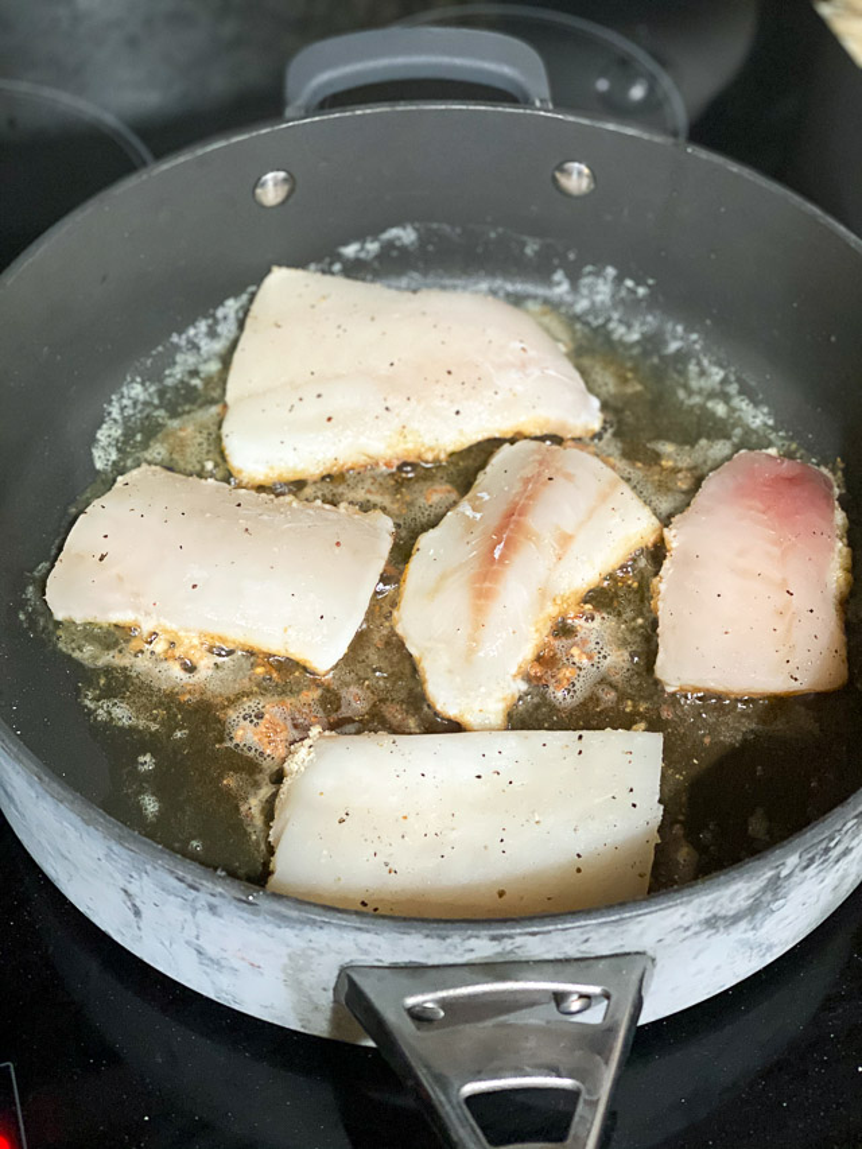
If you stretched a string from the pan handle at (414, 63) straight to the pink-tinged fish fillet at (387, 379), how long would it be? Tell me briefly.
approx 4.8 inches
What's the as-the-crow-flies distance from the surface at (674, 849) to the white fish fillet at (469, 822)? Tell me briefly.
I get 2.7 inches.
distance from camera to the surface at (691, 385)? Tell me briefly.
Close to 28.9 inches.
